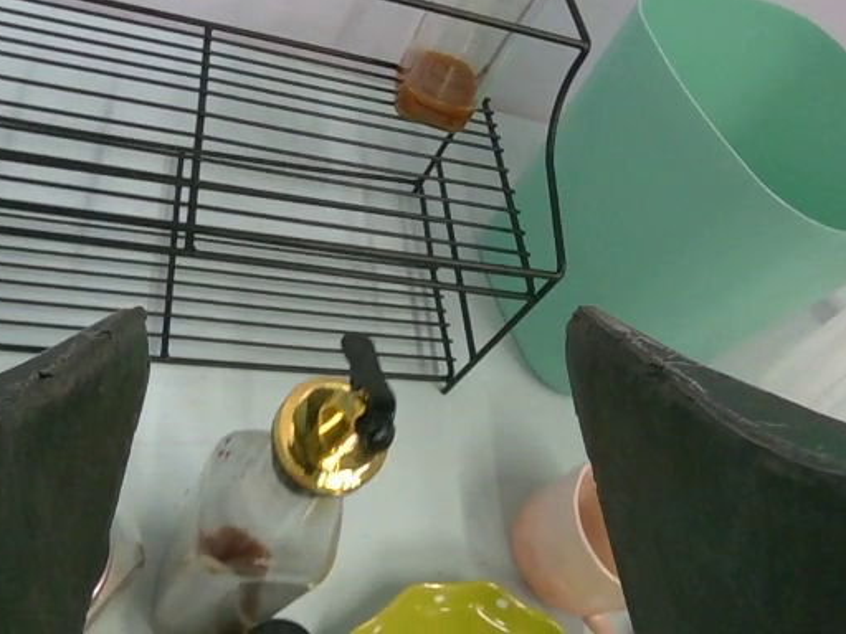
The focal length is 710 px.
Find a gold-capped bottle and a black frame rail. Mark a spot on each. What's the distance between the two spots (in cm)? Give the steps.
Gold-capped bottle: at (253, 550), depth ≈ 24.8 cm
Black frame rail: at (171, 195), depth ≈ 56.0 cm
Gap across the image ≈ 18.3 cm
Depth gap = 56.0 − 24.8 = 31.2 cm
Distance = √(gap across the image² + depth gap²) = √(18.3² + 31.2²) = 36.2 cm
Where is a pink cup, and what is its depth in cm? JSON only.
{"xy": [560, 544], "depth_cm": 43.0}
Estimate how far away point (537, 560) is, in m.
0.454
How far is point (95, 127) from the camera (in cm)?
57.1
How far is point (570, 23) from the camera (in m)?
0.692
